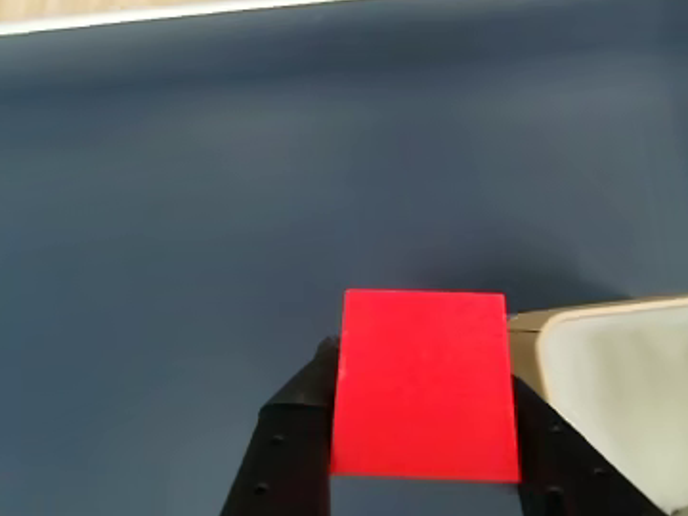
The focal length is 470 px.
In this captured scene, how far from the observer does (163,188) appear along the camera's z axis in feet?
0.779

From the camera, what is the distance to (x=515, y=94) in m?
0.220

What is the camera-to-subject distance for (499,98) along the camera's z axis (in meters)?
0.221

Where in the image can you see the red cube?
(425, 387)

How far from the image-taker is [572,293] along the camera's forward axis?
20.9cm

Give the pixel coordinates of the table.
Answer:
(35, 268)
